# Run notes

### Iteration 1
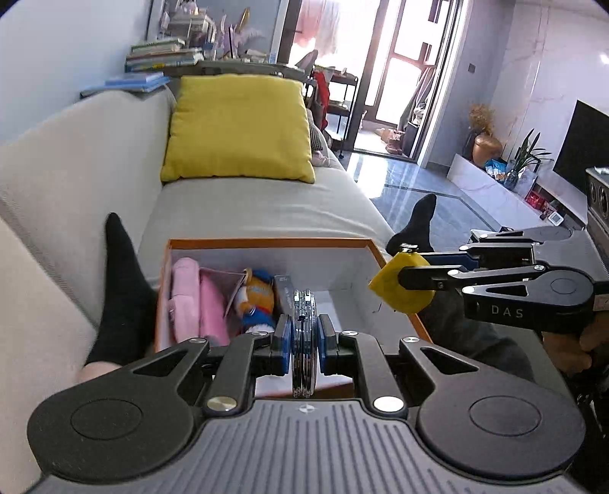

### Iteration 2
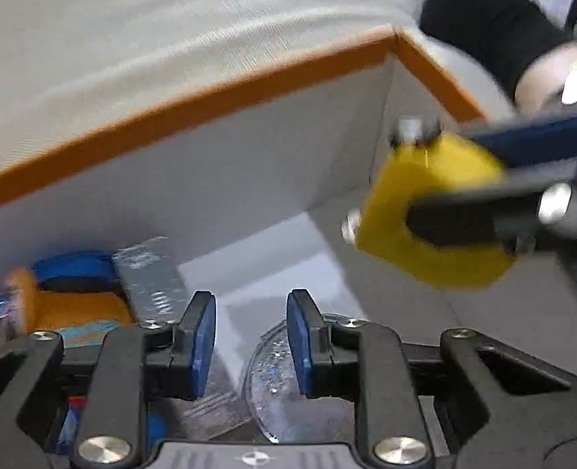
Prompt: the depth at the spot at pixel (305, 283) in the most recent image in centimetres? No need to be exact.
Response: about 27 centimetres

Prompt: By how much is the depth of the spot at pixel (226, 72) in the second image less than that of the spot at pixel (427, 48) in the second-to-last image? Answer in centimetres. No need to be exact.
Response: 238 centimetres

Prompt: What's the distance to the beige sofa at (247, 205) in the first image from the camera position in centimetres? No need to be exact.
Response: about 65 centimetres

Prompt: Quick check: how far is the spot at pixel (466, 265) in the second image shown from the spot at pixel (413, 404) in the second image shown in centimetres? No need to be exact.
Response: about 8 centimetres

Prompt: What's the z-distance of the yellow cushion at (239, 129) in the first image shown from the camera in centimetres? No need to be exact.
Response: about 75 centimetres

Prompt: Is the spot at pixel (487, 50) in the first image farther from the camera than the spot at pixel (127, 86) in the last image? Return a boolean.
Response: true

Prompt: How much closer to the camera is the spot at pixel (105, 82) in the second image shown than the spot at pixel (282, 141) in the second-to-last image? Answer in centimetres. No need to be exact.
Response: 40 centimetres

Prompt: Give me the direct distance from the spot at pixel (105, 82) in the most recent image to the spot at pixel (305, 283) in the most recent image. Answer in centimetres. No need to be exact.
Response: about 23 centimetres

